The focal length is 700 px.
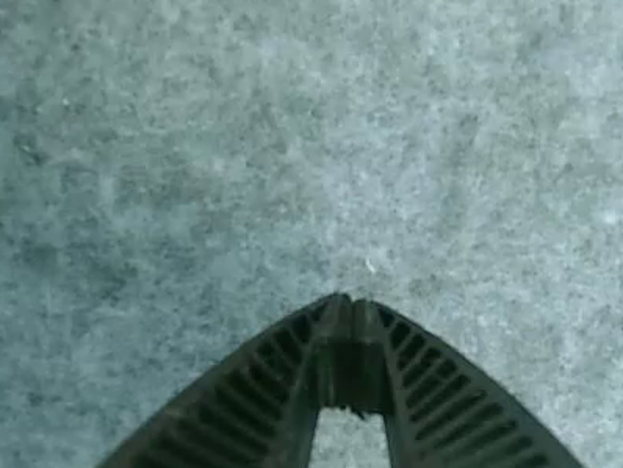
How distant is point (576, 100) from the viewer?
13.8cm

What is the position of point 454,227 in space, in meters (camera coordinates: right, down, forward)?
(0.028, -0.001, 0.137)

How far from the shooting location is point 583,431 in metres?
0.137

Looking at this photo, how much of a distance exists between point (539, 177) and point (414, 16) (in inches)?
1.62

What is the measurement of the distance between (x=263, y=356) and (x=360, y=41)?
0.065 m

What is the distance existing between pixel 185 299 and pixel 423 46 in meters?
0.067

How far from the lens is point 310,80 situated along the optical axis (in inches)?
5.43

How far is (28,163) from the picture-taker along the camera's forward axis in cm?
13.8

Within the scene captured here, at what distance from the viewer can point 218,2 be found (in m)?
0.138

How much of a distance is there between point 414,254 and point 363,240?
10 mm

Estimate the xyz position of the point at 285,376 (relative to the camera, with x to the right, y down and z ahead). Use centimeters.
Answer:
(-0.4, 2.1, 10.6)

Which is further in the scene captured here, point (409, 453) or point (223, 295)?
point (223, 295)

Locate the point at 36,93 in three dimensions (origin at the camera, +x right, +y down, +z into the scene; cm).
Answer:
(-5.1, -2.6, 13.8)

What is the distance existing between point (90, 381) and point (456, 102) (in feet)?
0.284

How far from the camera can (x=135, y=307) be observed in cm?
13.7

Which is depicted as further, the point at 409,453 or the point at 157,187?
the point at 157,187

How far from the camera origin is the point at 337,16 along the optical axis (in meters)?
0.138

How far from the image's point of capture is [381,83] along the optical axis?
0.452 feet

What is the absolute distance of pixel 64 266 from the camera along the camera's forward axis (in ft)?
0.450

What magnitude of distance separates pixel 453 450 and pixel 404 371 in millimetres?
17
